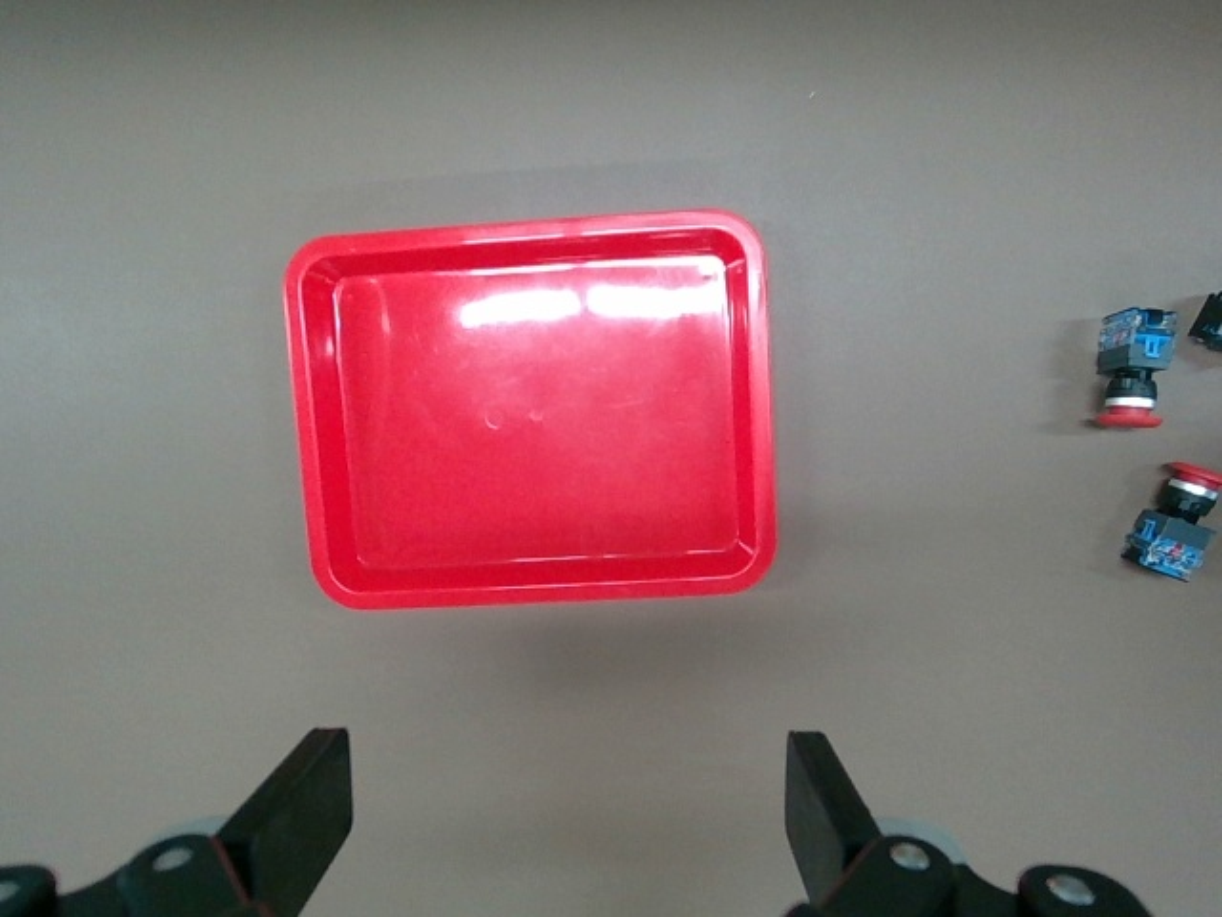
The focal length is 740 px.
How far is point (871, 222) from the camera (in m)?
0.52
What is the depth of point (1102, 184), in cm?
51.2
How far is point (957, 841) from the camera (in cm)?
56.4
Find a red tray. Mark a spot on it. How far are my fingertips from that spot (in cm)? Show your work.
Where the fingertips would meet: at (570, 746), depth: about 16.4 cm
Red tray: at (535, 409), depth: about 54.0 cm
Ahead = object depth - fingertip depth = 54.0 - 16.4 = 37.6 cm
Right of the fingertips: about -4.9 cm
Down from the fingertips: about -10.4 cm
Distance = sqrt(ahead^2 + right^2 + down^2) = sqrt(37.6^2 + (-4.9)^2 + (-10.4)^2) = 39.3 cm
